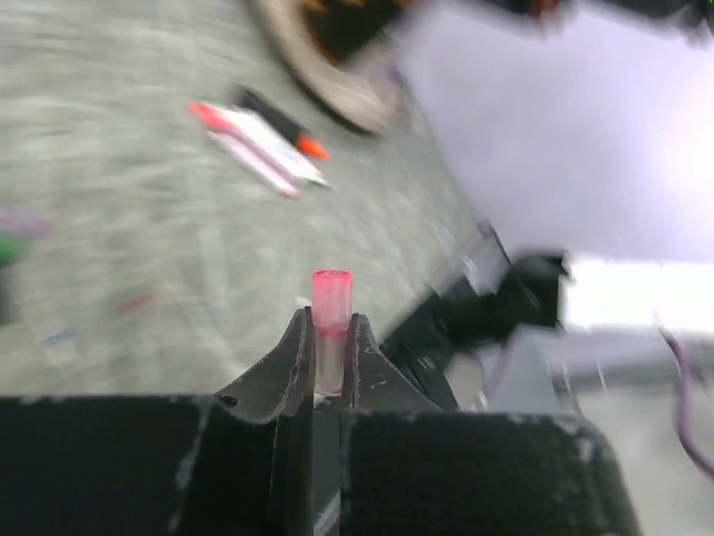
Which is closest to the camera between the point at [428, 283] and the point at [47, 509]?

the point at [47, 509]

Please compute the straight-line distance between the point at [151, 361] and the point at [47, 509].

25.2 cm

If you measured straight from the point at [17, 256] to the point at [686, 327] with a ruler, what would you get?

48.1 cm

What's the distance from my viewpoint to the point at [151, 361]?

25.8 cm

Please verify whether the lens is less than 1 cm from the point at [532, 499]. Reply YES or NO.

NO

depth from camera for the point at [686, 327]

36.7 cm

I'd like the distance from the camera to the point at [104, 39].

29.7 cm

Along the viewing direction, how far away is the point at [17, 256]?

22.2 cm

